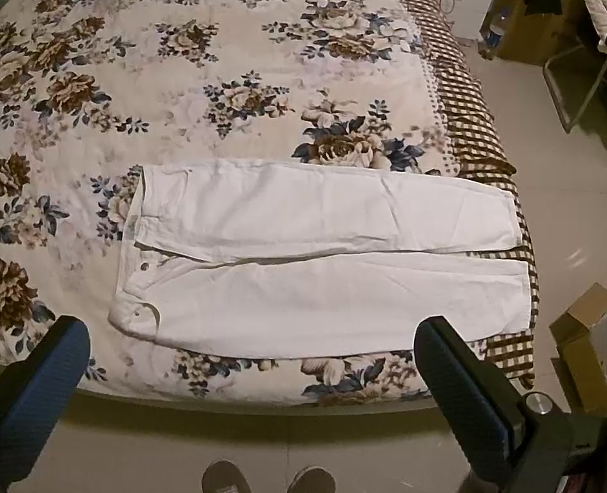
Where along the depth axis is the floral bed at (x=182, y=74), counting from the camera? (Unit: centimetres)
The floral bed at (x=182, y=74) appears at a camera distance of 90.5 centimetres.
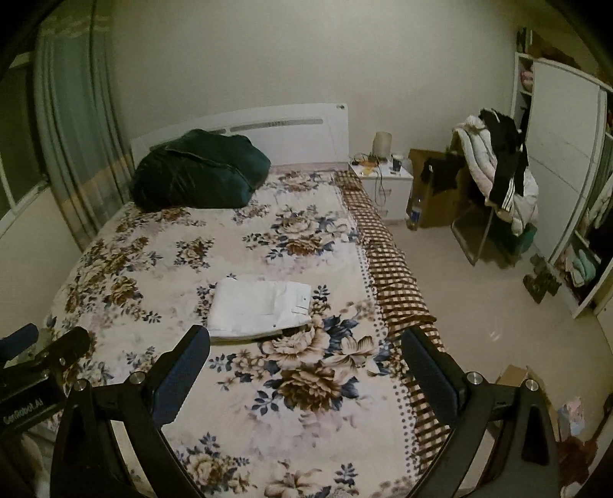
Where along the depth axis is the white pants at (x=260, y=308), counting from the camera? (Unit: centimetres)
The white pants at (x=260, y=308) appears at a camera distance of 65.8 centimetres.
